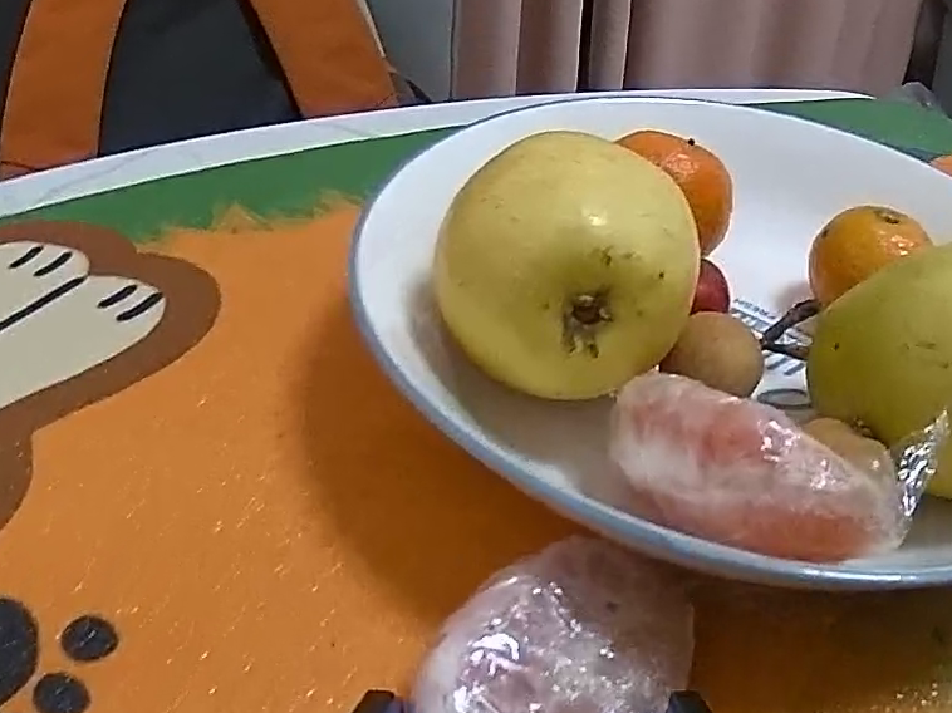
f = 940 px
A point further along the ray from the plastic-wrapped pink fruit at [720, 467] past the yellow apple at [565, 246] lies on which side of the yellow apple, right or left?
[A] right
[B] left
B
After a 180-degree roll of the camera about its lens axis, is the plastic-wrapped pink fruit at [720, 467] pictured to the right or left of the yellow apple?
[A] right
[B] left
B
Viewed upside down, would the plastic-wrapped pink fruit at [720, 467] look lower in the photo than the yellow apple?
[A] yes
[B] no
B
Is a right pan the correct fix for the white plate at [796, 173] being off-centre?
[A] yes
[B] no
A
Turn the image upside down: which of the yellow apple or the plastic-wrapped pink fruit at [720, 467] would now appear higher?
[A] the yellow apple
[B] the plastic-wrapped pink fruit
B
